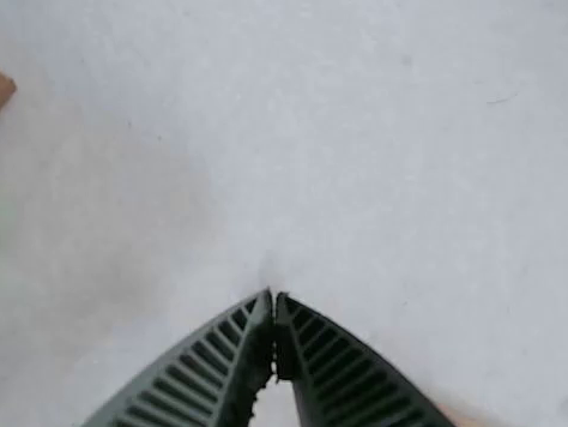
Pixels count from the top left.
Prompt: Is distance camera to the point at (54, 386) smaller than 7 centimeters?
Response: Nope

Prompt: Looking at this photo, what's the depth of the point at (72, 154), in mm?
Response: 159 millimeters

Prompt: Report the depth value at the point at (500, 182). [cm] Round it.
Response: 20 centimeters

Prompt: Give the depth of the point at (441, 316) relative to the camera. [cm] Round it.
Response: 18 centimeters

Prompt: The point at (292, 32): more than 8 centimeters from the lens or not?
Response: Yep

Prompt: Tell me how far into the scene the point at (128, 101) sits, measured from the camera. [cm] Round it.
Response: 17 centimeters

